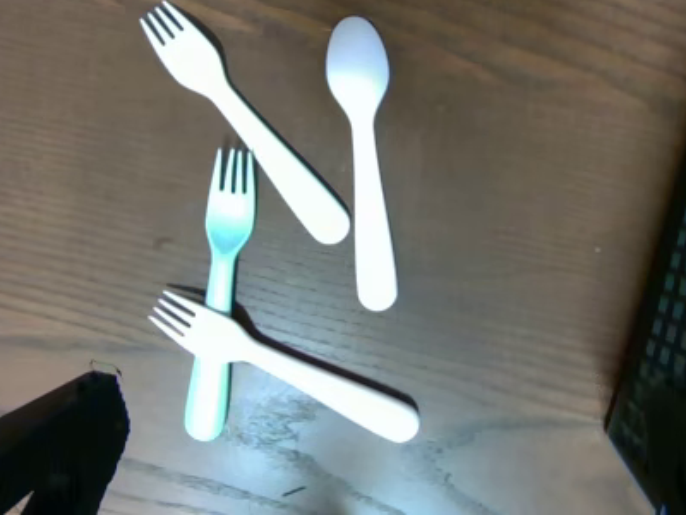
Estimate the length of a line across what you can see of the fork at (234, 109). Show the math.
Physical span ~ 16.0 cm
Edges: (151, 12), (343, 236)
Span in pixels = sqrt((343 - 151)**2 + (236 - 12)**2) = 295 px
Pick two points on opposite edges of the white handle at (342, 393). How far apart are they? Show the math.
Physical span ~ 10.2 cm
Edges: (252, 348), (415, 430)
Span in pixels = sqrt((415 - 252)**2 + (430 - 348)**2) = 182 px
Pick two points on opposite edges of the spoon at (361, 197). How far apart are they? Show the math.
Physical span ~ 15.8 cm
Edges: (355, 17), (366, 305)
Span in pixels = sqrt((366 - 355)**2 + (305 - 17)**2) = 288 px
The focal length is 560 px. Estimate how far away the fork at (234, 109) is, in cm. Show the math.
Depth = focal length * physical span / span in pixels = 560 * 16.0 / 295 = 30.4 cm
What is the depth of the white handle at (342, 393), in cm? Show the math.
Depth = focal length * physical span / span in pixels = 560 * 10.2 / 182 = 31.4 cm
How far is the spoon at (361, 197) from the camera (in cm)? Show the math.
Depth = focal length * physical span / span in pixels = 560 * 15.8 / 288 = 30.7 cm
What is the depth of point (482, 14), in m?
0.31
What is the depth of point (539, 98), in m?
0.31
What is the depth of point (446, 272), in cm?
31.4
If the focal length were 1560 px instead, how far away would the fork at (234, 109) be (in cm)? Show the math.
Depth = focal length * physical span / span in pixels = 1560 * 16.0 / 295 = 84.6 cm
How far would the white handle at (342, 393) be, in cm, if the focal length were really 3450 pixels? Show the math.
Depth = focal length * physical span / span in pixels = 3450 * 10.2 / 182 = 193.4 cm
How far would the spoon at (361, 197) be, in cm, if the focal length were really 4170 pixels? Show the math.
Depth = focal length * physical span / span in pixels = 4170 * 15.8 / 288 = 228.8 cm
